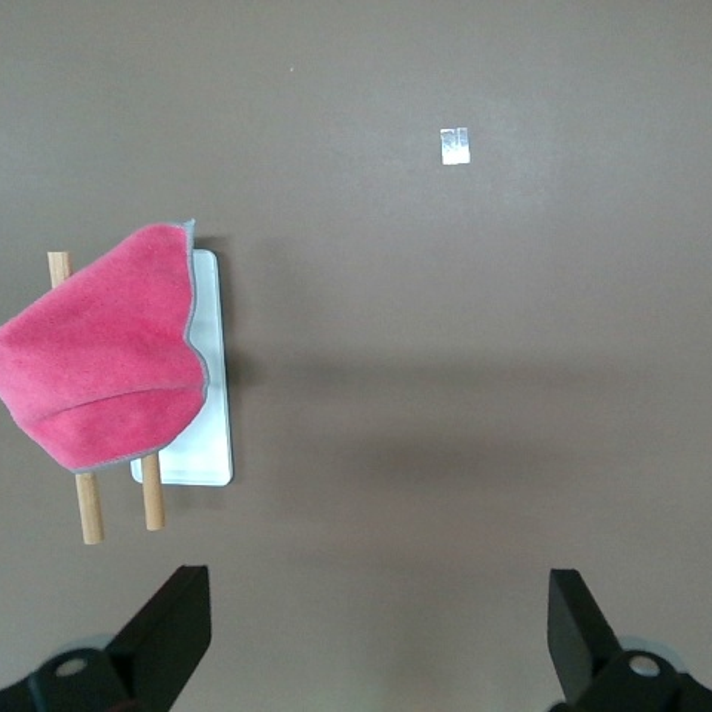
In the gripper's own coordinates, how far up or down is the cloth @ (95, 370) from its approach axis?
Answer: Offset is 33 mm up.
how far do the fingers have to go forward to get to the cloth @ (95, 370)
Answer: Around 269 mm forward.
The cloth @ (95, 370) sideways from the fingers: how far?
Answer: Close to 233 mm to the left.
